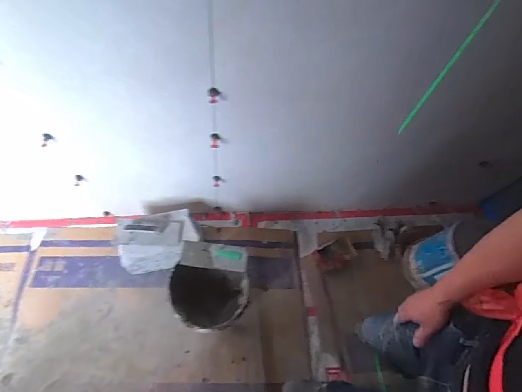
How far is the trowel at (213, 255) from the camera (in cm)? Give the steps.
Opposite edges: (182, 252), (247, 260)
Actual size ≈ 24.6 cm
Size in pixels = √((247 - 182)² + (260 - 252)²) = 65 px
Focal length ≈ 300 px
Distance = focal length × actual size / size in pixels = 300 × 24.6 / 65 = 113.5 cm
